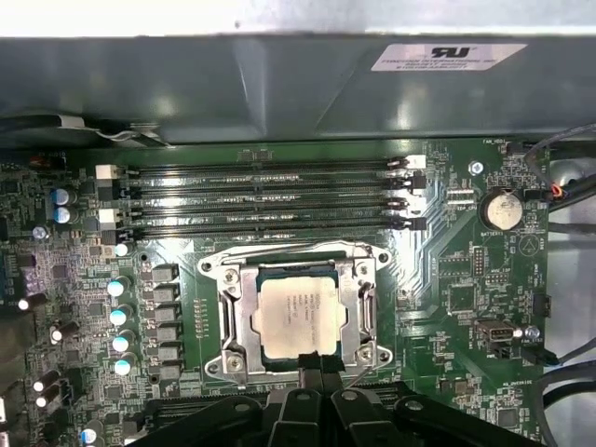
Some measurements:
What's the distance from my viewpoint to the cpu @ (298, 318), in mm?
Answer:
~194 mm
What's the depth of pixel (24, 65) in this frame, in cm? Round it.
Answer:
~9 cm
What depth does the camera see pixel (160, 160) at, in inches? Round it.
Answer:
~7 in
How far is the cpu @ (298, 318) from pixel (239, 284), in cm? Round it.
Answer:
~4 cm
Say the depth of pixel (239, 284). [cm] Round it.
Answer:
~19 cm
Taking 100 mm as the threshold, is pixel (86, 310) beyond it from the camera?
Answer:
Yes
